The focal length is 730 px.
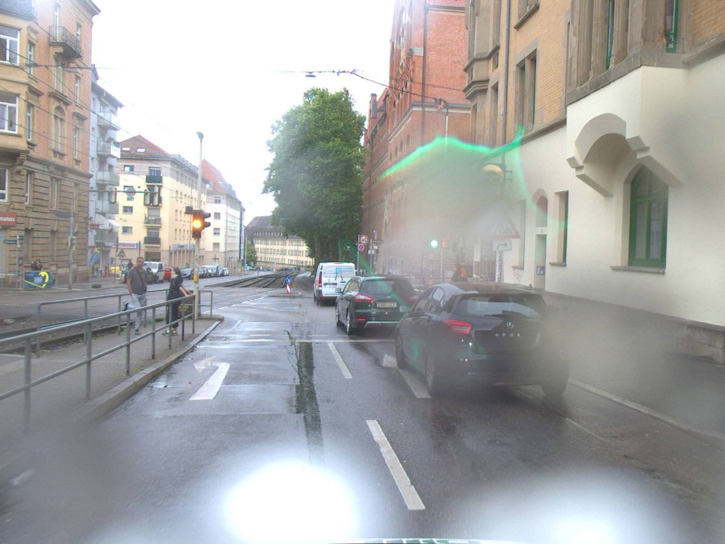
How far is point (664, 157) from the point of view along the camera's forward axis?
1212 centimetres

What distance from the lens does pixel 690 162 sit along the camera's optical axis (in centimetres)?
1215

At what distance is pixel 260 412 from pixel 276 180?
70114 mm

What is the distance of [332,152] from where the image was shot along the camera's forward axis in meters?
73.0

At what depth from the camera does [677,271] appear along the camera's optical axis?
12511 mm

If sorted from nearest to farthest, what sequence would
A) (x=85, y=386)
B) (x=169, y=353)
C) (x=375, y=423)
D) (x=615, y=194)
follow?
1. (x=375, y=423)
2. (x=85, y=386)
3. (x=169, y=353)
4. (x=615, y=194)

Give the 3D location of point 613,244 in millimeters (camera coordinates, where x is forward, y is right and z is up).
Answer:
(15160, 5253, 553)

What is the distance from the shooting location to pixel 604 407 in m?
8.53

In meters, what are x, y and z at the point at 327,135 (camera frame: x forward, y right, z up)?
(76.15, -3.58, 13.49)

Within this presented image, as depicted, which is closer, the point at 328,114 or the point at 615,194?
the point at 615,194

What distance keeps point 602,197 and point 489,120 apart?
36.3 feet

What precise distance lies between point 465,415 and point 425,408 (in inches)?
18.4

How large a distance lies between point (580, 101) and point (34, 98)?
38947mm

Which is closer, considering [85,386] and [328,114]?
[85,386]

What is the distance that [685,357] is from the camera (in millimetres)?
11935

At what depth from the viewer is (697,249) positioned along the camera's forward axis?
11.9m

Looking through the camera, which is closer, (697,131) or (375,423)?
(375,423)

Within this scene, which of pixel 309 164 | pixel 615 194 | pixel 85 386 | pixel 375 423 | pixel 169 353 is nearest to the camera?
pixel 375 423

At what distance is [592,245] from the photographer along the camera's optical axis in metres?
16.3

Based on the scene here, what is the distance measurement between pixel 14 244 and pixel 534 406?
38219 millimetres

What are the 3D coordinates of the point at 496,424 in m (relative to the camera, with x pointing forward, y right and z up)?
(7.73, 1.43, -1.54)

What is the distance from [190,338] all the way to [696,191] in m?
10.8

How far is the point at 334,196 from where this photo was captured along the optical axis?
71.3 meters
